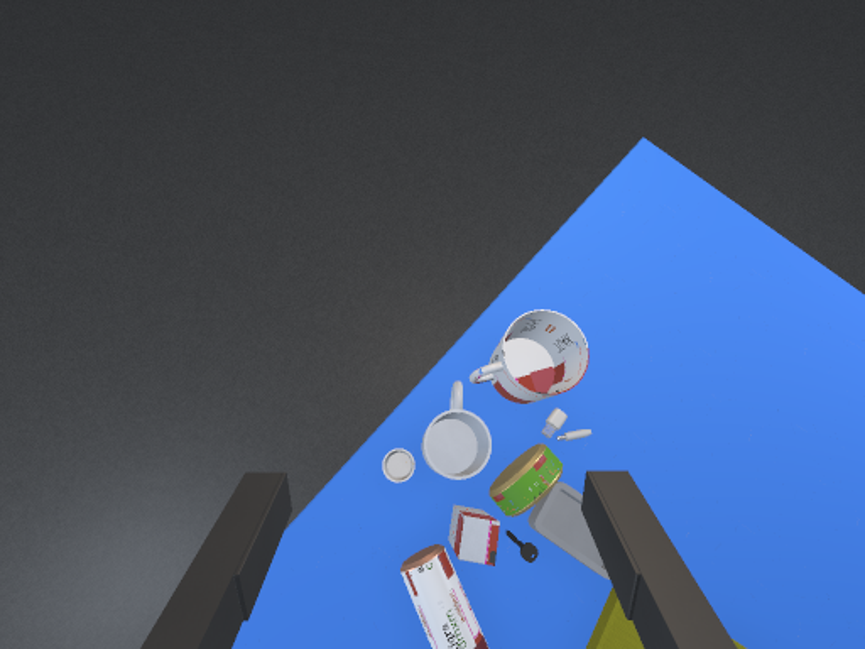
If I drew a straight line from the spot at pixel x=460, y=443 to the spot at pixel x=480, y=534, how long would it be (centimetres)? 13.7 cm
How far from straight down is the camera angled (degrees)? 17°
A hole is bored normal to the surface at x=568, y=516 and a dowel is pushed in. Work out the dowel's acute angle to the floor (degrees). 90°
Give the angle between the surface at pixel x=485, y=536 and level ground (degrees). 0°
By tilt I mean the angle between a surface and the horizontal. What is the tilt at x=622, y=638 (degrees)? 0°
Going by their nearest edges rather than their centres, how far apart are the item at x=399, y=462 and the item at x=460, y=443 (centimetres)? 1.2 cm
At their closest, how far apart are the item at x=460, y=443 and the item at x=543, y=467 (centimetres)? 2.7 cm
